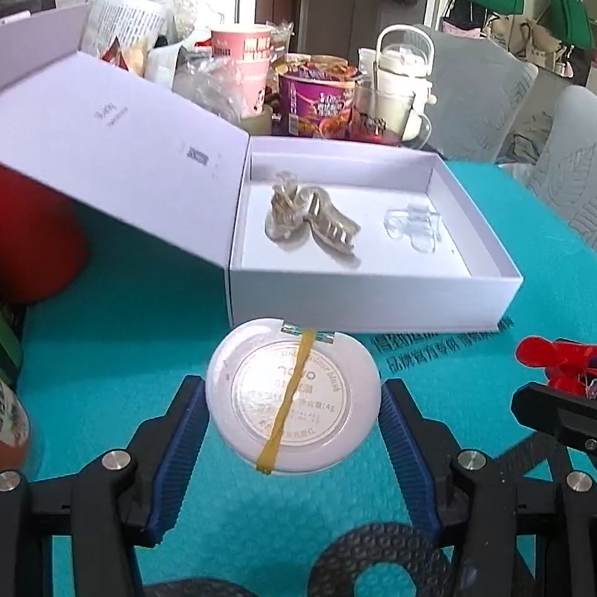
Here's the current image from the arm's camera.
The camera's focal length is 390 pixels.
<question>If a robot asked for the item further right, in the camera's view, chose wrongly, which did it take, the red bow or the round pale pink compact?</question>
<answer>the round pale pink compact</answer>
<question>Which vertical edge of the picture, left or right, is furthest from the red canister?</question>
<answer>right</answer>
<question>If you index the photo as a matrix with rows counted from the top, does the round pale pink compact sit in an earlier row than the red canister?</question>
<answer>no</answer>
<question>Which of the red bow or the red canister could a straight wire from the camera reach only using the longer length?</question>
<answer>the red canister</answer>
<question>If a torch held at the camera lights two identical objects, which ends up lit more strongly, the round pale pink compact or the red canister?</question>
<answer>the round pale pink compact</answer>
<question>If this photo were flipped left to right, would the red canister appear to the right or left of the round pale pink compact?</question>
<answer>right</answer>
